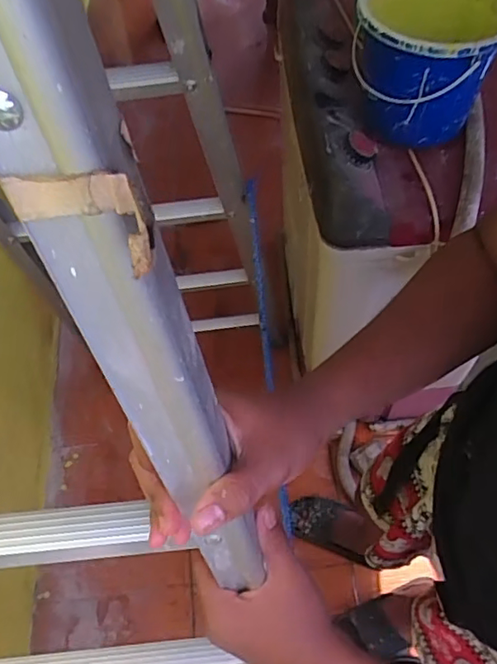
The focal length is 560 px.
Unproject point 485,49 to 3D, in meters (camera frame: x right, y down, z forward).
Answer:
(0.320, -0.382, 0.757)

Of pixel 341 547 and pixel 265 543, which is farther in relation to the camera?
pixel 341 547

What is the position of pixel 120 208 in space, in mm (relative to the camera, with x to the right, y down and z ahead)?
(-43, -41, 189)

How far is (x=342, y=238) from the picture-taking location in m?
0.883

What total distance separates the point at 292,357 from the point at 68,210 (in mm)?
1742

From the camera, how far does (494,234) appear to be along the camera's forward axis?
0.435m

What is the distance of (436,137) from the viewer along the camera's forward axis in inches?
35.82

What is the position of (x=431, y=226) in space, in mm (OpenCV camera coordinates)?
(286, -164, 874)

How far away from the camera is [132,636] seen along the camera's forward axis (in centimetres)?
141.5

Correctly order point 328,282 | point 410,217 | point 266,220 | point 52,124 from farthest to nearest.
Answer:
point 266,220
point 328,282
point 410,217
point 52,124

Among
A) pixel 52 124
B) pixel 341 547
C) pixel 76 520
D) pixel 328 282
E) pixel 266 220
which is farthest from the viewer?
pixel 266 220

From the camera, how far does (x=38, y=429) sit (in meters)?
1.261

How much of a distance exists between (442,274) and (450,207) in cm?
47.9

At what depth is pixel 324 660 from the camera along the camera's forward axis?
40.1 centimetres

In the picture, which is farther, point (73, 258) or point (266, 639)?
point (266, 639)

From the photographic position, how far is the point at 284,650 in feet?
1.352

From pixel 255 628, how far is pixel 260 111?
2505 millimetres

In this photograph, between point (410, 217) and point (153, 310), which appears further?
point (410, 217)

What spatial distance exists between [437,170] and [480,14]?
0.255 meters

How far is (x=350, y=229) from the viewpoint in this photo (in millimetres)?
878

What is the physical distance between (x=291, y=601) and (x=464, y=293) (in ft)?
0.885

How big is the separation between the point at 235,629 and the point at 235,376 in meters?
1.564

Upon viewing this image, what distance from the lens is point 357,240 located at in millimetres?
882
